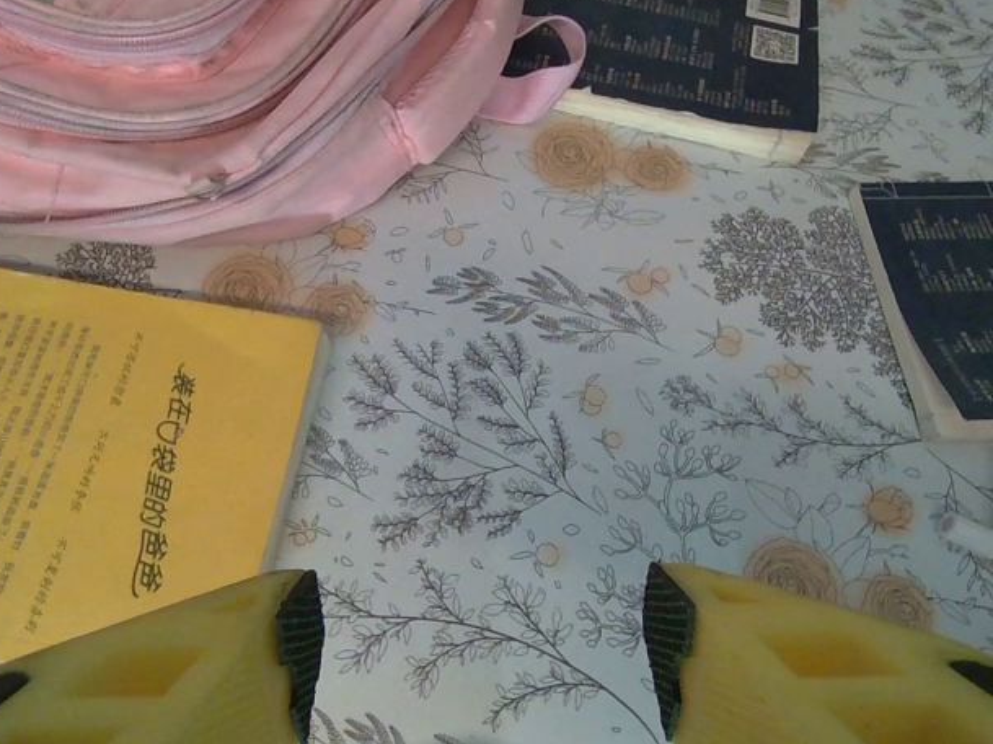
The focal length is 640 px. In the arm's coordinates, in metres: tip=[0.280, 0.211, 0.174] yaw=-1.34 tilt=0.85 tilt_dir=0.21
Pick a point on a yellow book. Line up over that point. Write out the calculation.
Yellow book: pixel (97, 469)
Where the gripper would land: (471, 619)
Offset right in the picture ≈ -0.142 m
Offset up in the picture ≈ 0.054 m
Picture right, in the arm's axes = (cos(yaw), sin(yaw)) = (cos(-1.34), sin(-1.34)) = (0.229, -0.973)
Picture up, in the arm's axes = (-sin(yaw), cos(yaw)) = (0.973, 0.229)
Move = offset right · picture right + offset up · picture up = -0.142 · (0.229, -0.973) + 0.054 · (0.973, 0.229) = (0.020, 0.151) m
Goal = tip + move = (0.280, 0.211) + (0.020, 0.151) = (0.300, 0.362) m
Length of the move = √(0.020² + 0.151²) = 0.152 m
Lined up before the move (within 0.02 m)? 0.152 ≥ 0.02, so no
